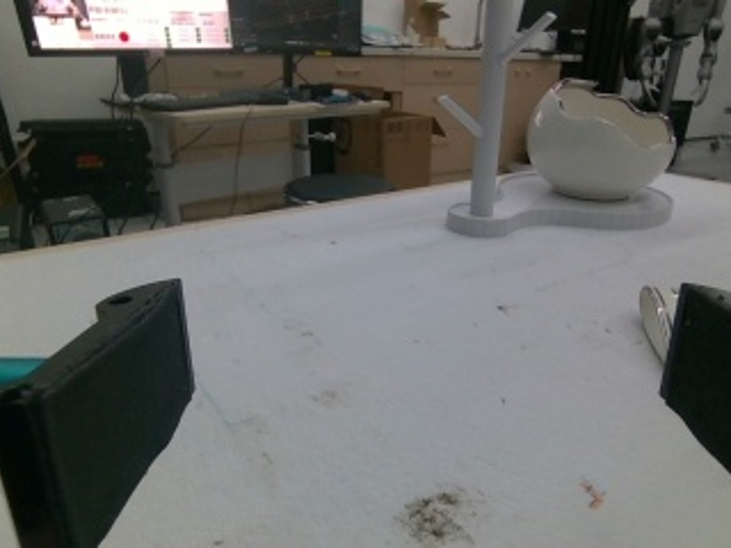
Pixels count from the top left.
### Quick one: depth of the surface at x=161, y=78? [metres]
2.30

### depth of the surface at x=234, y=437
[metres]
0.19

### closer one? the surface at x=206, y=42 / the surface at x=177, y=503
surface at x=177, y=503

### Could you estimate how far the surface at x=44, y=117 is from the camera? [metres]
2.50

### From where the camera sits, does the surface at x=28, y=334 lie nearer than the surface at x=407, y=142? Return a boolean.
True

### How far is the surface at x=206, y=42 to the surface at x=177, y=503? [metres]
1.72

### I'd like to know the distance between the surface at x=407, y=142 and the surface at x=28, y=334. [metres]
2.27

